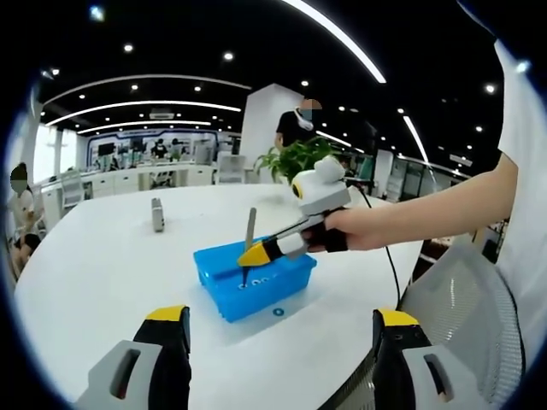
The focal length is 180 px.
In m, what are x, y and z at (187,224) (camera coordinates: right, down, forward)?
(-0.285, 0.001, 0.481)

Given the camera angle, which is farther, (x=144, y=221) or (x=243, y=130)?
(x=243, y=130)

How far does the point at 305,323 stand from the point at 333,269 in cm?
16.6

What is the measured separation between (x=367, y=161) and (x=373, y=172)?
13.8cm

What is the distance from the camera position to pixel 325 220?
0.23m

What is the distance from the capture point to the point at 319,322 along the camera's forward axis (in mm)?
226

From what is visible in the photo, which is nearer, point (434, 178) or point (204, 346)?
point (204, 346)

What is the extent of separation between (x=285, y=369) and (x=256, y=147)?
3.45 metres

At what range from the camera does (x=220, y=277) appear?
284mm

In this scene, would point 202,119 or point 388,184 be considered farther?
point 388,184

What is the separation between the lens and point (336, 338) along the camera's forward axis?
7.78 inches

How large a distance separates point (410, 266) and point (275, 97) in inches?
134.55

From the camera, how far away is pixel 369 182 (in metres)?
1.75

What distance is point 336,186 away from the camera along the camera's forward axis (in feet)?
0.77

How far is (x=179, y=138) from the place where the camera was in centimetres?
413.7

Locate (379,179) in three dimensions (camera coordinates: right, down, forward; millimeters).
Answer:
(3046, -1409, 5087)

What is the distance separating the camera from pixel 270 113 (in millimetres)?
2808

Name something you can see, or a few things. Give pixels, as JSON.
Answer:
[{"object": "white table", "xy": [103, 273]}]
